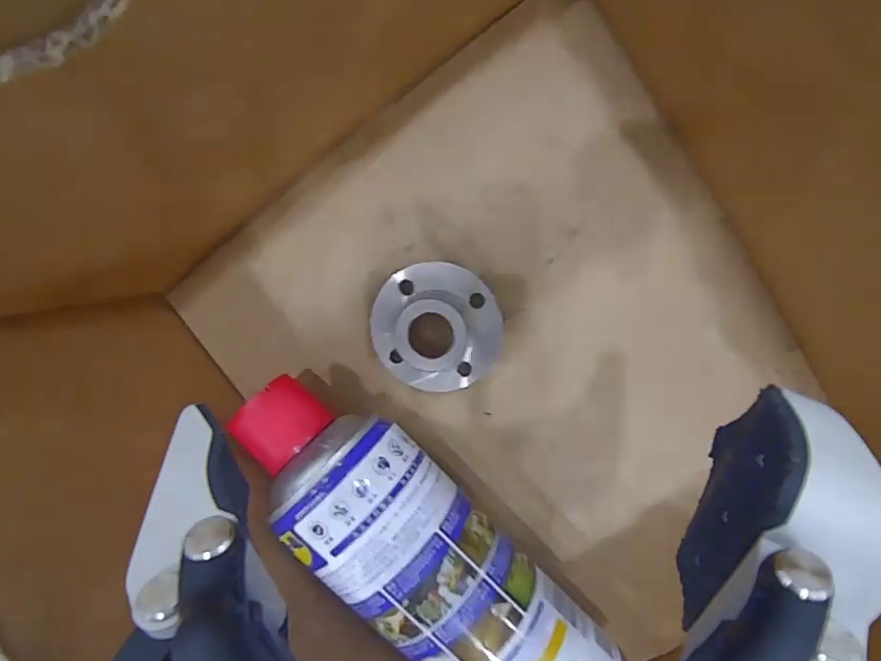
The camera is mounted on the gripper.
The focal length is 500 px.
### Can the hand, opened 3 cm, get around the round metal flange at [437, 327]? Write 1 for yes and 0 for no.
0

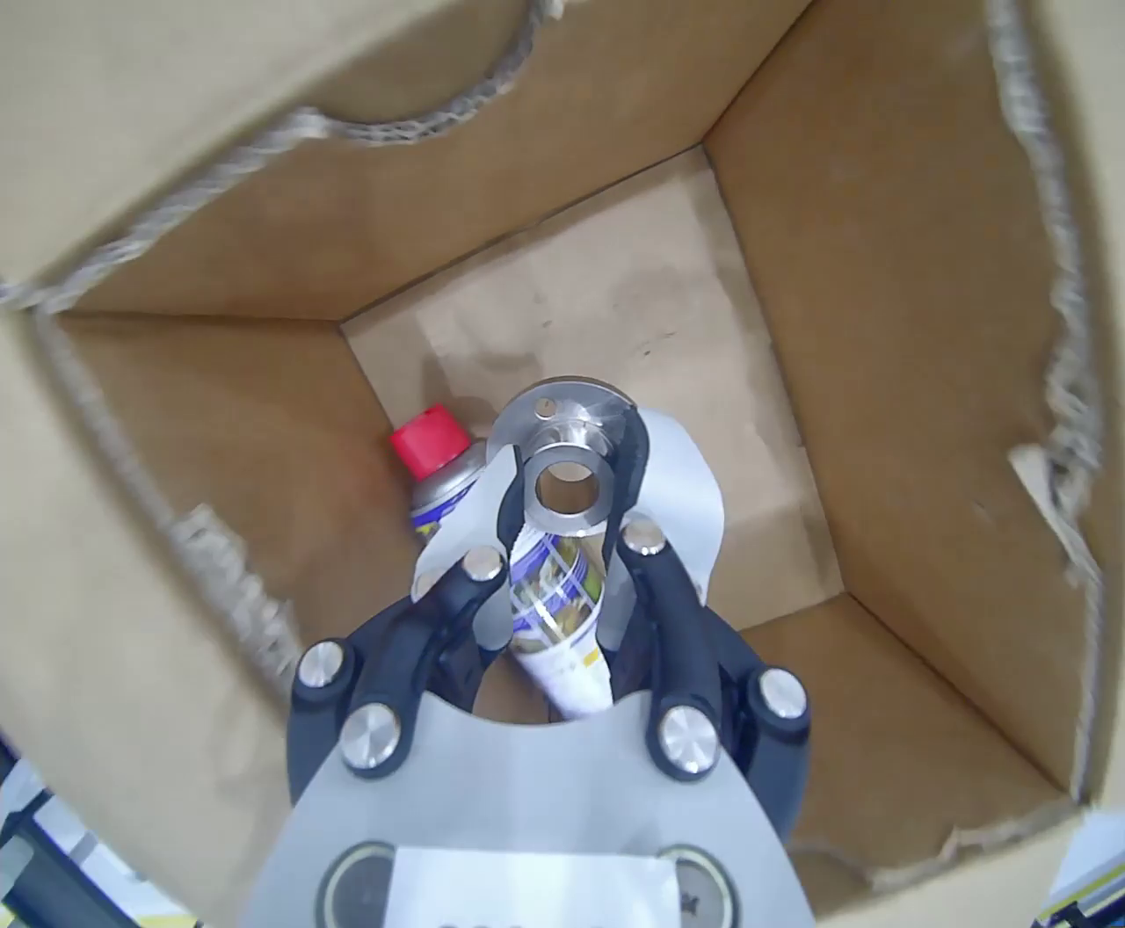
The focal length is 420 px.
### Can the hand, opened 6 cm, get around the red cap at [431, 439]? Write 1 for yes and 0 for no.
1

